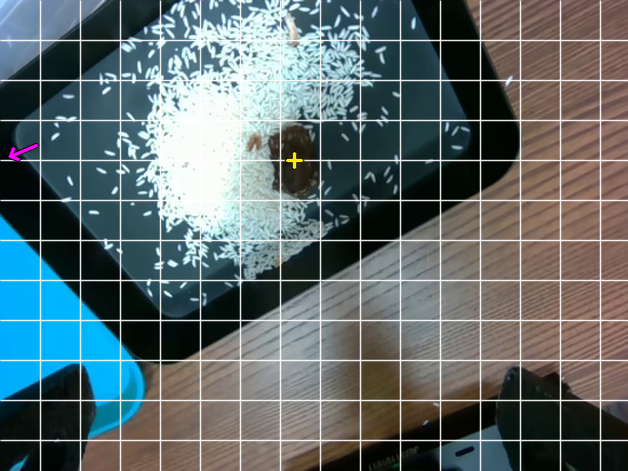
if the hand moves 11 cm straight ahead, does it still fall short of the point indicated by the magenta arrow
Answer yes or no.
yes
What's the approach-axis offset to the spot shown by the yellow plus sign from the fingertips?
roughly 17.4 cm
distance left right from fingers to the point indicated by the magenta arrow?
left: 17.5 cm
